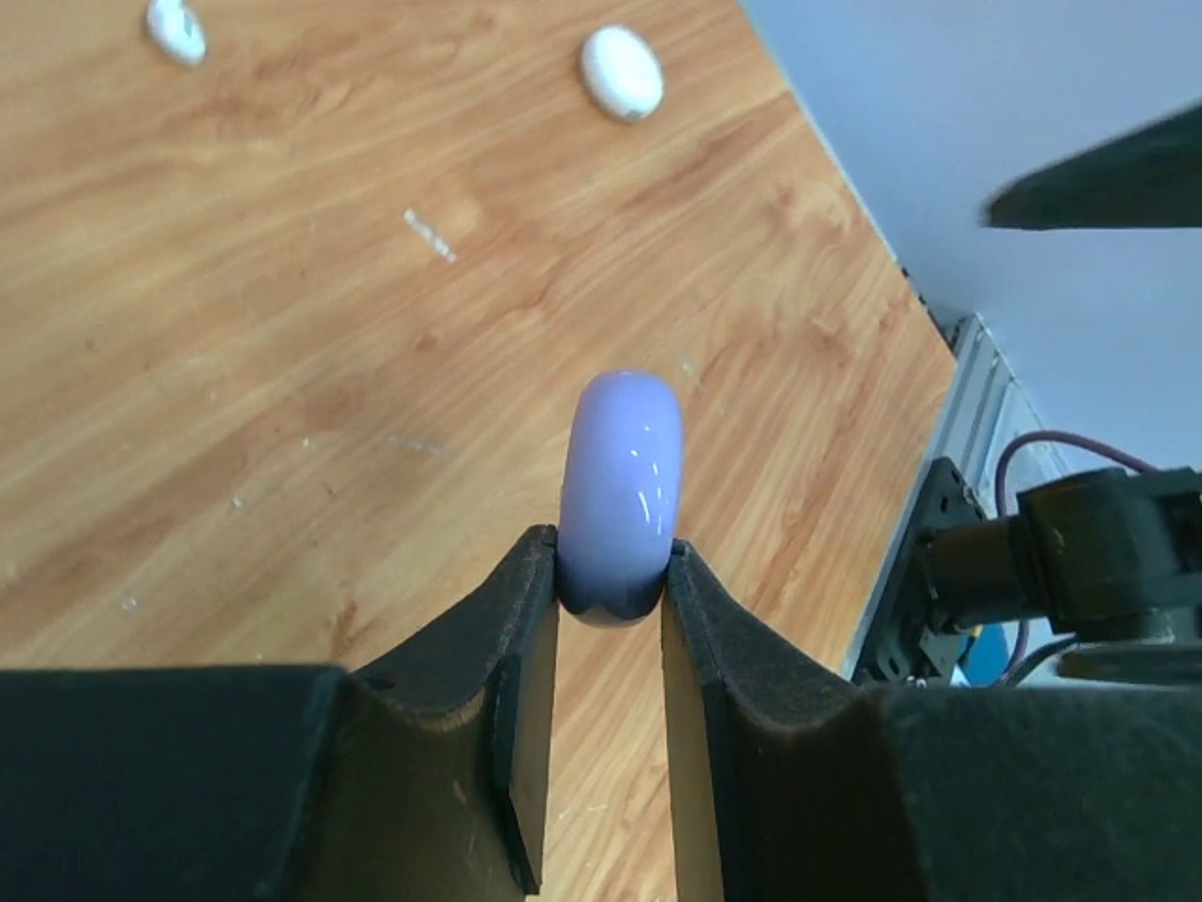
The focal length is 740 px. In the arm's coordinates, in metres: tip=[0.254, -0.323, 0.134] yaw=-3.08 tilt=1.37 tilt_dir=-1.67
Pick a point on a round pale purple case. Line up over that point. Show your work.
Round pale purple case: at (620, 497)
Going straight down, the gripper lands at: (378, 636)
Gap right in the picture ≈ -0.018 m, after correcting for the viewing angle (in raw pixels, the point is right of the landing spot)
Gap up in the picture ≈ -0.002 m
Picture right, in the arm's axes = (cos(yaw), sin(yaw)) = (cos(-3.08), sin(-3.08)) = (-0.998, -0.062)
Picture up, in the arm's axes = (-sin(yaw), cos(yaw)) = (0.062, -0.998)
Move = gap right × picture right + gap up × picture up = -0.018 × (-0.998, -0.062) + (-0.002) × (0.062, -0.998) = (0.018, 0.003) m
New position = tip + move = (0.254, -0.323) + (0.018, 0.003) = (0.272, -0.320) m
Distance to move = √(0.018² + 0.003²) = 0.018 m
Lined up already (within 0.02 m)? 0.018 < 0.02, so yes
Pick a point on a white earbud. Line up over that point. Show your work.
White earbud: at (173, 29)
Going straight down, the gripper lands at: (378, 636)
Gap right in the picture ≈ -0.109 m
Gap up in the picture ≈ 0.181 m
Picture right, in the arm's axes = (cos(yaw), sin(yaw)) = (cos(-3.08), sin(-3.08)) = (-0.998, -0.062)
Picture up, in the arm's axes = (-sin(yaw), cos(yaw)) = (0.062, -0.998)
Move = gap right × picture right + gap up × picture up = -0.109 × (-0.998, -0.062) + 0.181 × (0.062, -0.998) = (0.120, -0.174) m
New position = tip + move = (0.254, -0.323) + (0.120, -0.174) = (0.374, -0.497) m
Distance to move = √(0.120² + (-0.174)²) = 0.211 m
Lined up already (within 0.02 m)? 0.211 ≥ 0.02, so no
